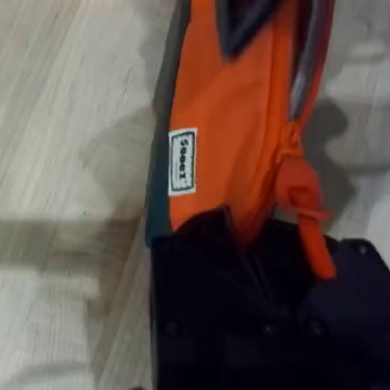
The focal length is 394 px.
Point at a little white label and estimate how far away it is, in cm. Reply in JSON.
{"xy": [183, 163], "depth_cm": 20.2}
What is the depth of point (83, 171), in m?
0.261
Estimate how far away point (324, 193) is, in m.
0.282
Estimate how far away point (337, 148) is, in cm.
28.9
